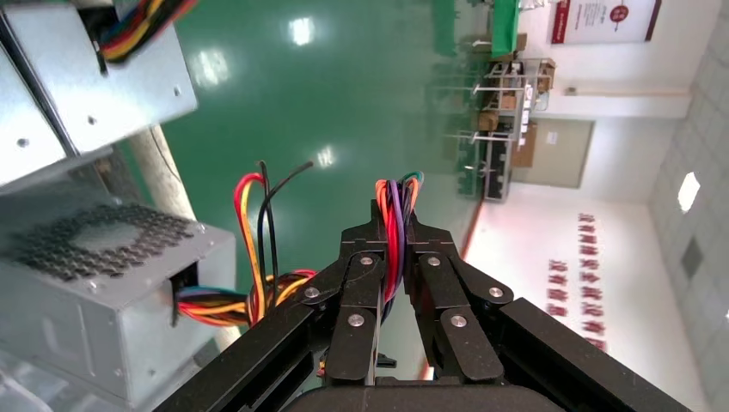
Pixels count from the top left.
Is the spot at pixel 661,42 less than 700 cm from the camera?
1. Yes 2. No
1
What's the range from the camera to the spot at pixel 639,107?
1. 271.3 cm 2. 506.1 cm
2
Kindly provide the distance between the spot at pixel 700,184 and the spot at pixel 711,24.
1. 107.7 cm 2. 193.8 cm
2
